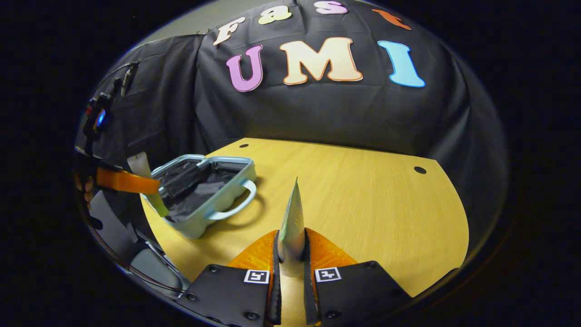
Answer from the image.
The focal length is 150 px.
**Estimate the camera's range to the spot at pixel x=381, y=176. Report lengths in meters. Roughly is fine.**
about 0.43 meters

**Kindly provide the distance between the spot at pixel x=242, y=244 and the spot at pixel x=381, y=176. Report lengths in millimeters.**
about 477 millimeters

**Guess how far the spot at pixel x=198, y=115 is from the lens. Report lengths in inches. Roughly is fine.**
about 39 inches

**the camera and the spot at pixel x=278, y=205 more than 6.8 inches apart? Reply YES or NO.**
YES

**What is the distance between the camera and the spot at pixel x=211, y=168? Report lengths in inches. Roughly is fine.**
about 21 inches

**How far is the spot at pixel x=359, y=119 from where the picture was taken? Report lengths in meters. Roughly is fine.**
about 0.58 meters

